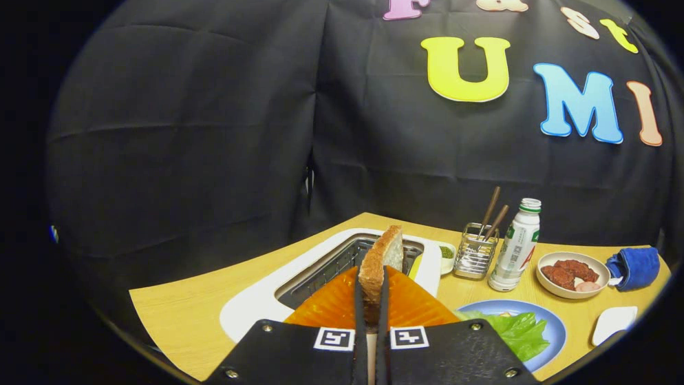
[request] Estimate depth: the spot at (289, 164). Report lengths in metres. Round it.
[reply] The camera is 0.83 metres from the spot at (289, 164).
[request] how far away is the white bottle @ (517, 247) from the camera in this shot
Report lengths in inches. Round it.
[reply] About 11 inches.
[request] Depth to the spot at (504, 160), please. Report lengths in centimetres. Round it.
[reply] 55 centimetres, roughly.
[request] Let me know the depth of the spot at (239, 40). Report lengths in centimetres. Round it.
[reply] Estimated at 51 centimetres.
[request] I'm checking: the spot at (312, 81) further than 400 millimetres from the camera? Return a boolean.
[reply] True
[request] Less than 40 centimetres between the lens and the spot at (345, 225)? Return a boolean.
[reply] False
